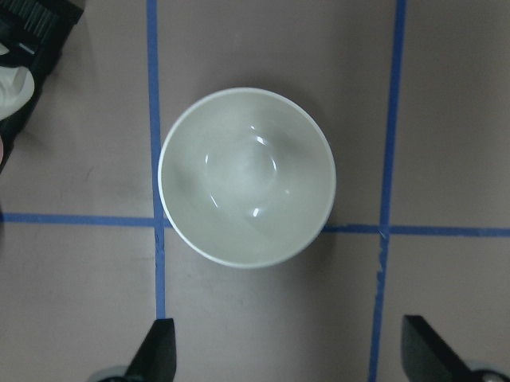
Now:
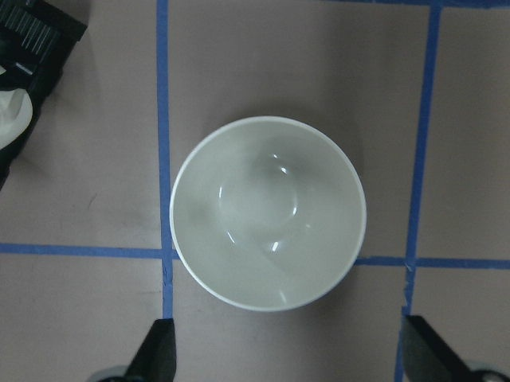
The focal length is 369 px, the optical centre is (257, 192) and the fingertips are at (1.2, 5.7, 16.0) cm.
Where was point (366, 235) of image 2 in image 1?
[339, 202]
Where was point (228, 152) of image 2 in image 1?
[211, 122]
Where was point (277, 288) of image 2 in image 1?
[258, 249]
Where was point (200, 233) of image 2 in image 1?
[188, 200]
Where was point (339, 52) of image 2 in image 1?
[314, 32]
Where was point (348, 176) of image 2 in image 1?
[320, 146]
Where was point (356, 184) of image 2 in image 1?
[327, 153]
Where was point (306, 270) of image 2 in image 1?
[283, 232]
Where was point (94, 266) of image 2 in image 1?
[92, 234]
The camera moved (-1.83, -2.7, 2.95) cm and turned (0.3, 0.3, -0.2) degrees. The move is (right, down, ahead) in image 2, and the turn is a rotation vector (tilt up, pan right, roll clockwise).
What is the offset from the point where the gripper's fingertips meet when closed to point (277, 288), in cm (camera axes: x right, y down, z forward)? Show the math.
Match in image 1: (258, 249)
Lens distortion: small
With the camera's turn undone = (258, 249) rotated by (-0.3, -0.3, 0.2) degrees = (256, 251)
Disparity in y = 251 - 288 = -37 px
Pixels from centre = 251 - 192 = 59 px
Depth = (focal length * move down - pixels from centre * move ahead) / disparity = (369 * (-2.7) - 59 * 2.95) / (-37) = (-996.3 - 174.05) / (-37) = -1170.35 / (-37) = 31.6 cm
Right of the camera = (x - centre x) * depth / focal length = (277 - 257) * 31.6 / 369 = 1.7 cm
Down from the camera = (y - centre y) * depth / focal length = (288 - 192) * 31.6 / 369 = 8.2 cm
Offset = (right, down, depth) - fingertips = (1.7, 8.2, 31.6) - (1.2, 5.7, 16.0) = (0.5, 2.5, 15.6) cm
Is that point where the fingertips would close? no
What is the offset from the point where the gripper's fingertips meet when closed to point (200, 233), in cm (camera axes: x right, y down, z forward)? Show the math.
Match in image 1: (188, 200)
Lens distortion: small
With the camera's turn undone = (188, 200) rotated by (-0.3, -0.3, 0.2) degrees = (186, 202)
Disparity in y = 202 - 233 = -31 px
Pixels from centre = 202 - 192 = 10 px
Depth = (focal length * move down - pixels from centre * move ahead) / disparity = (369 * (-2.7) - 10 * 2.95) / (-31) = (-996.3 - 29.5) / (-31) = -1025.8 / (-31) = 33.1 cm
Right of the camera = (x - centre x) * depth / focal length = (200 - 257) * 33.1 / 369 = -5.1 cm
Down from the camera = (y - centre y) * depth / focal length = (233 - 192) * 33.1 / 369 = 3.7 cm
Offset = (right, down, depth) - fingertips = (-5.1, 3.7, 33.1) - (1.2, 5.7, 16.0) = (-6.3, -2.0, 17.1) cm
Is that point where the fingertips would close? no
